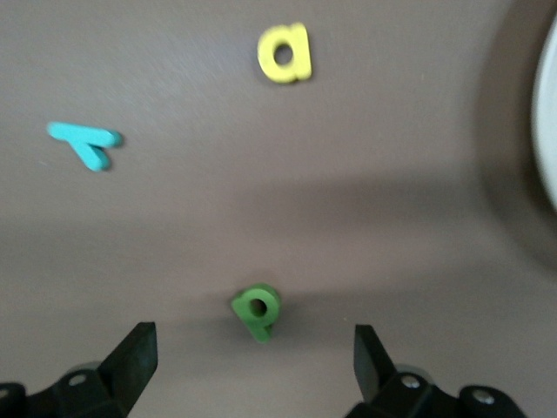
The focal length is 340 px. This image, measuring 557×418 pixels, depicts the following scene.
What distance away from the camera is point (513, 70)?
16.4 centimetres

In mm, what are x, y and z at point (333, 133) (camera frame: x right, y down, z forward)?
(28, -40, 177)

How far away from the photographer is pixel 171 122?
18.1 cm

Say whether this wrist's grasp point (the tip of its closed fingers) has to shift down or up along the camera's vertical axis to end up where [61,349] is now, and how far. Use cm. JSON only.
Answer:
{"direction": "down", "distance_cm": 2.9}

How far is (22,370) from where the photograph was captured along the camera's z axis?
0.218m

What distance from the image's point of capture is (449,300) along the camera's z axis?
19.1 cm

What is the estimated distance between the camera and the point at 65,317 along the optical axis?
208mm

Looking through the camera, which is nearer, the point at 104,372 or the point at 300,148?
the point at 104,372

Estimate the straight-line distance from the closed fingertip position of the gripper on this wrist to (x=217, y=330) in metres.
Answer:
0.050

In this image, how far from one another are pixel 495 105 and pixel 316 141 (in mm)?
91

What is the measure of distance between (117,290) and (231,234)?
0.080m

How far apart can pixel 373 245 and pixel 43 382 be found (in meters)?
0.230

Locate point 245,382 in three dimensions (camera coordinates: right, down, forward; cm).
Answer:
(-2.2, 10.8, 21.0)

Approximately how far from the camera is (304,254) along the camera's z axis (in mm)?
191

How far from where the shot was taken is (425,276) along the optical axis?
0.189m

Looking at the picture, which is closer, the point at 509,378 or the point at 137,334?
the point at 137,334

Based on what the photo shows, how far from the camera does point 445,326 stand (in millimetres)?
194

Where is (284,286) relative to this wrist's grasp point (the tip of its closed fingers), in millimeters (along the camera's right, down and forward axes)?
(13, -16, 32)

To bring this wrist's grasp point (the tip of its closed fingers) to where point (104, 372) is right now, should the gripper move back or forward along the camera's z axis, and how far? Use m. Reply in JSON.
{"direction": "back", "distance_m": 0.051}

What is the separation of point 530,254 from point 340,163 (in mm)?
115

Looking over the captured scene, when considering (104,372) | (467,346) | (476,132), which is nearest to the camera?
(104,372)

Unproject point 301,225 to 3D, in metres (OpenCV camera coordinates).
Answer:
(0.012, 0.008, 0.188)

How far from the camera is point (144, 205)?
7.52 inches

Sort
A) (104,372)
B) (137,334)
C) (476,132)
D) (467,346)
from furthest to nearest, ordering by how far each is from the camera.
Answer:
(467,346) > (476,132) > (137,334) > (104,372)

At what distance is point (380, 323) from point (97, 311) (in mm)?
172

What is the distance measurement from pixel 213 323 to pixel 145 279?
0.159 feet

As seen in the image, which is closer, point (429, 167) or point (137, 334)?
point (137, 334)
